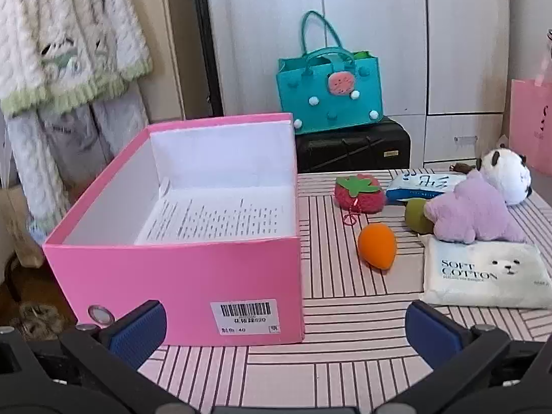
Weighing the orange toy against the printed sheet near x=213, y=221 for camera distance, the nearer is the orange toy.
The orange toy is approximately 41 mm in width.
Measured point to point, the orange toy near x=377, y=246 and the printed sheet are 202 mm apart.
